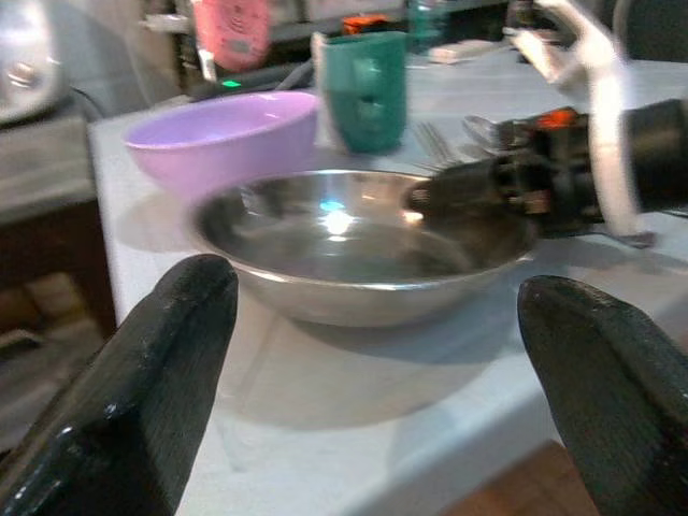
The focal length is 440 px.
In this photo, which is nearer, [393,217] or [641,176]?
[641,176]

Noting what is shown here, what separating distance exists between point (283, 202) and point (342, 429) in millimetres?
149

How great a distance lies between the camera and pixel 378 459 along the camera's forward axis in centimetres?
15.2

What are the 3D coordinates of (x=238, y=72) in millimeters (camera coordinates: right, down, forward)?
(-186, -305, 726)

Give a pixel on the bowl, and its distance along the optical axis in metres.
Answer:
(366,242), 0.258 metres

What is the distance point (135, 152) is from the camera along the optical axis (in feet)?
0.941

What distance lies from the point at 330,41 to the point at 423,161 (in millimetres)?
132

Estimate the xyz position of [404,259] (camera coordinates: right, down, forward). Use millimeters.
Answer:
(30, 2, 243)

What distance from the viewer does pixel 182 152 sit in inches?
10.52

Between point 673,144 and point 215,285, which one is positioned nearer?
point 215,285

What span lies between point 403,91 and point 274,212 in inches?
7.21

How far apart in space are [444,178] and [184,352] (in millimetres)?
195

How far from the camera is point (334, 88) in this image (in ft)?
1.229

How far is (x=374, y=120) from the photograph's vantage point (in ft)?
1.190

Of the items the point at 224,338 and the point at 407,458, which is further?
the point at 407,458

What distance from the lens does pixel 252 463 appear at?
0.155 metres

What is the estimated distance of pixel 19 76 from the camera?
0.697 m

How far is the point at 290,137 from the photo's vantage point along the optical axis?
0.919ft
